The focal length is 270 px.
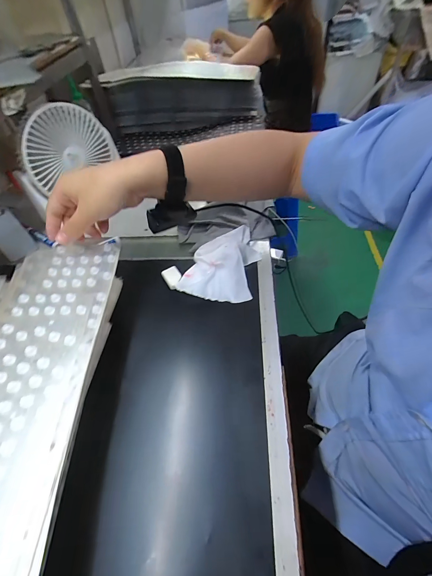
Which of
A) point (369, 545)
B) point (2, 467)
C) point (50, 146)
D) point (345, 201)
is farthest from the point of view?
point (50, 146)

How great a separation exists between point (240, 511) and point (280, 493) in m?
0.042

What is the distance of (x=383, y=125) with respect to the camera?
0.276m

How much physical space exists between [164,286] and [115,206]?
0.160 m

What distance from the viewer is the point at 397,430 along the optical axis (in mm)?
279

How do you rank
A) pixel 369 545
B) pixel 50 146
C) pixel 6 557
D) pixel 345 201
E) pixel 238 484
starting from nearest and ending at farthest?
pixel 6 557
pixel 238 484
pixel 345 201
pixel 369 545
pixel 50 146

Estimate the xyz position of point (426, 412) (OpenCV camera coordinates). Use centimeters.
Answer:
(18.9, 11.1, 23.9)

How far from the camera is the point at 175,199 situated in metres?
0.364

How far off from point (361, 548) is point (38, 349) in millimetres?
482

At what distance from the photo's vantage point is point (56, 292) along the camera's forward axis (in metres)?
0.340

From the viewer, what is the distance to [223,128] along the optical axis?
0.644 m

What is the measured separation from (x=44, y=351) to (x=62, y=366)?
0.113 ft

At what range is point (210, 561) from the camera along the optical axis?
23.7 centimetres

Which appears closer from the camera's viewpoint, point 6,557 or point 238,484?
point 6,557

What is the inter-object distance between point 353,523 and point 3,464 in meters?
0.437

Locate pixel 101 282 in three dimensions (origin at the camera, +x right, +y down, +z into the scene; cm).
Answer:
(-15.0, -0.7, 34.9)

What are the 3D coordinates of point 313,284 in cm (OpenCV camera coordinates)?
(53.9, -2.1, 147.1)

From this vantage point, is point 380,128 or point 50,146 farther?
point 50,146

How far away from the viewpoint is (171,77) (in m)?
0.687

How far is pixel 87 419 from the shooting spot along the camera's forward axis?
1.090 ft

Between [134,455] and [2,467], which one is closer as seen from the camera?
[2,467]

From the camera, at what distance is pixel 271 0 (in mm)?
1088

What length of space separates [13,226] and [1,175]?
0.313 meters
